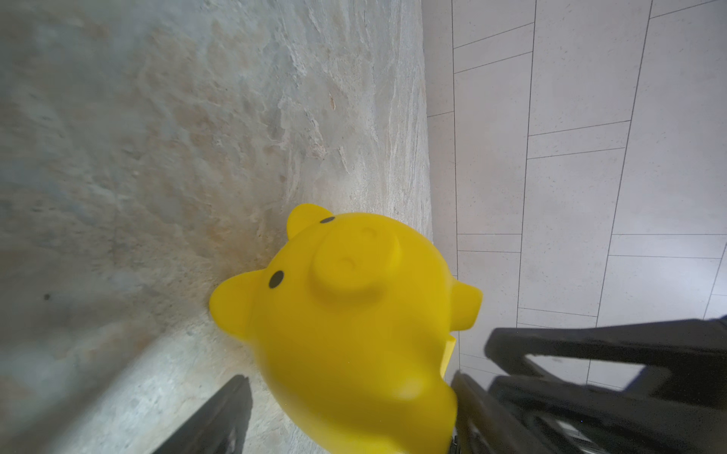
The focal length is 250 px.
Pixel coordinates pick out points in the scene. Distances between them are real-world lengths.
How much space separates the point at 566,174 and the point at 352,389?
23.10 inches

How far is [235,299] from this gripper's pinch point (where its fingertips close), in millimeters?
63

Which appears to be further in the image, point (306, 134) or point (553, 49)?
point (553, 49)

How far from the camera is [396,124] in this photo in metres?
0.323

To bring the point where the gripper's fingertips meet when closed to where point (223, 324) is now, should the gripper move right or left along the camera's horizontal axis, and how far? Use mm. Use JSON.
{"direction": "left", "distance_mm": 57}

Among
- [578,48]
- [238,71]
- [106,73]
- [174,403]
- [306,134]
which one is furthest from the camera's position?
[578,48]

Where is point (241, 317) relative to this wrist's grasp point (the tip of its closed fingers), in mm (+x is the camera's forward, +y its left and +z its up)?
(18, 49, 17)

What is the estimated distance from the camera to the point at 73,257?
8.0 centimetres

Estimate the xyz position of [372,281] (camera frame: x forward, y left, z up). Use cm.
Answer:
(8.8, -0.7, -1.4)

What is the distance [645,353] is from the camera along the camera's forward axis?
3.74 inches

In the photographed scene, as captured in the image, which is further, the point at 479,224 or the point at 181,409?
the point at 479,224

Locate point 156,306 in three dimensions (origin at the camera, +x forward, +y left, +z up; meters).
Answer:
(0.099, 0.077, -0.025)

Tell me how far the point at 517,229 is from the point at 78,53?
63.4 cm

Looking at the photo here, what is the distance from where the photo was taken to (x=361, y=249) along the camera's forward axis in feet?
0.317

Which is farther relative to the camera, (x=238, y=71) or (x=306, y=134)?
(x=306, y=134)

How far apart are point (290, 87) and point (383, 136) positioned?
14.9cm

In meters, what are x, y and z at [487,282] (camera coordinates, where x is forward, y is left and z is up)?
(0.599, -0.319, -0.097)

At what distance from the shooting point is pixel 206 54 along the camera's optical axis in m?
0.114

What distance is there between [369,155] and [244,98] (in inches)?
5.77

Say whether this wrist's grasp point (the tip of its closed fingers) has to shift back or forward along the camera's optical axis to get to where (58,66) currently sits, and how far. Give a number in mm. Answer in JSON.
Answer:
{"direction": "back", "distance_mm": 19}

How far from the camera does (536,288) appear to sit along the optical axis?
1.832 ft

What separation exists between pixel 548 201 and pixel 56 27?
2.088ft

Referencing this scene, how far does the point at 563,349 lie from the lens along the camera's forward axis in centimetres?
10.7

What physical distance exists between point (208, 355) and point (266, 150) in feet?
0.338

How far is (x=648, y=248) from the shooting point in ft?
1.510

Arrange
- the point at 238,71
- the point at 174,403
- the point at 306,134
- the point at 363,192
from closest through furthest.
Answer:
the point at 174,403
the point at 238,71
the point at 306,134
the point at 363,192

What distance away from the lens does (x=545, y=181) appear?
49.1 cm
